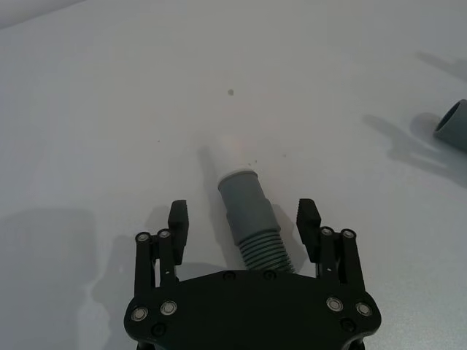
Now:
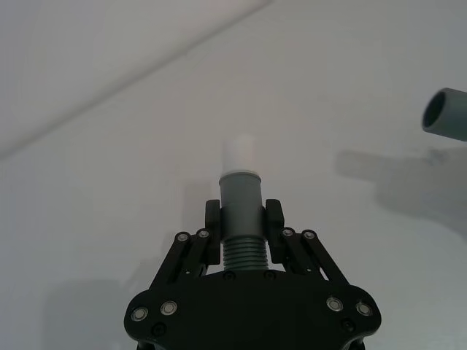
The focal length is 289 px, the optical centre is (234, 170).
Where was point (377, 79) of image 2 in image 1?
[424, 32]
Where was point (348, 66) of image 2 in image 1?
[394, 10]
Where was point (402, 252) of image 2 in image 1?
[425, 228]
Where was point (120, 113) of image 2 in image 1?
[113, 15]
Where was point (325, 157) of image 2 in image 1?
[354, 108]
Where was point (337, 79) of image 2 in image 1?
[379, 22]
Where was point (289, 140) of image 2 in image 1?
[314, 80]
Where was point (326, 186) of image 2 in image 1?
[350, 140]
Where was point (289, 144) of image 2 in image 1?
[314, 84]
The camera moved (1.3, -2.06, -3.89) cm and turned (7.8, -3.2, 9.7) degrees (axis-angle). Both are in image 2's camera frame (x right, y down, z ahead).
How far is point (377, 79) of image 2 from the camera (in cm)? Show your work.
Same point in image 1: (424, 32)
Lens distortion: small
Corrected for the turn = (424, 32) rotated by (-7.8, 3.2, -9.7) degrees = (413, 44)
Shift in x = 413 - 377 = 36 px
Pixels from centre = 413 - 234 = 179 px
Depth = (focal length * move right - pixels from centre * move ahead) / shift = (289 * 1.3 - 179 * (-3.89)) / 36 = (375.7 - (-696.31)) / 36 = 1072.01 / 36 = 29.8 cm
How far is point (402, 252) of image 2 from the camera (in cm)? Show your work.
Same point in image 1: (425, 228)
Lens distortion: small
Corrected for the turn = (425, 228) rotated by (-7.8, 3.2, -9.7) degrees = (467, 236)
Shift in x = 467 - 402 = 65 px
Pixels from centre = 467 - 234 = 233 px
Depth = (focal length * move right - pixels from centre * move ahead) / shift = (289 * 1.3 - 233 * (-3.89)) / 65 = (375.7 - (-906.37)) / 65 = 1282.07 / 65 = 19.7 cm
